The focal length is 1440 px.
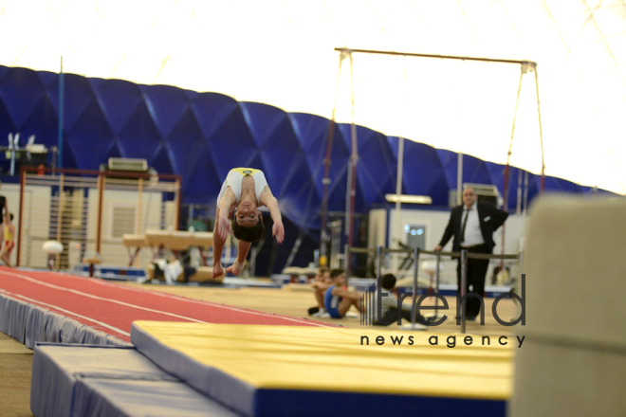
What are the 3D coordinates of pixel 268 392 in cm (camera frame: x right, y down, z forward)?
(-12, 49, 380)

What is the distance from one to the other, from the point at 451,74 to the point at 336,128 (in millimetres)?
4488

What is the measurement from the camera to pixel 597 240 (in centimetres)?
266

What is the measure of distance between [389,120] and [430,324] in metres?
33.5

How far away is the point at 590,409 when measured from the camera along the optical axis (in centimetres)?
262

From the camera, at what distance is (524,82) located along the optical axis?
1698 inches

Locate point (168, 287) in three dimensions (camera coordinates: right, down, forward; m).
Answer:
(-2.50, 1.37, 24.84)

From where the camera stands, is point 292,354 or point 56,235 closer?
point 292,354

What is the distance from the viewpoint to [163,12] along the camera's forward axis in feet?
141

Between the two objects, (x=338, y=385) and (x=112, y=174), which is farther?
(x=112, y=174)

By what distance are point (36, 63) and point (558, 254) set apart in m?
41.3

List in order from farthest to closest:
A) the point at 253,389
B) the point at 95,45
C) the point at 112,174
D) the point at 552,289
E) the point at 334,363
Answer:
the point at 95,45
the point at 112,174
the point at 334,363
the point at 253,389
the point at 552,289

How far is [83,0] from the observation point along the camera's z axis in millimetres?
42719

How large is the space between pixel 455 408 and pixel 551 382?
3.95 ft

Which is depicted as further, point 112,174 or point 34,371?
point 112,174

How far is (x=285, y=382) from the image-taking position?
3902mm

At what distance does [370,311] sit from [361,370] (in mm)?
6818

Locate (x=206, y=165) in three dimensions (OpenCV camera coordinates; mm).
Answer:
(-3282, -1327, 44250)

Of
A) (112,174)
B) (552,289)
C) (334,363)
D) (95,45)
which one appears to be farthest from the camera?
(95,45)

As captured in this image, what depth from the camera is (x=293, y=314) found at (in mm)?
14078

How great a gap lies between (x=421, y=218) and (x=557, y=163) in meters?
10.6

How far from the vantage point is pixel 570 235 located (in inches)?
106

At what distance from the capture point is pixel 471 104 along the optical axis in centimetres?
4422
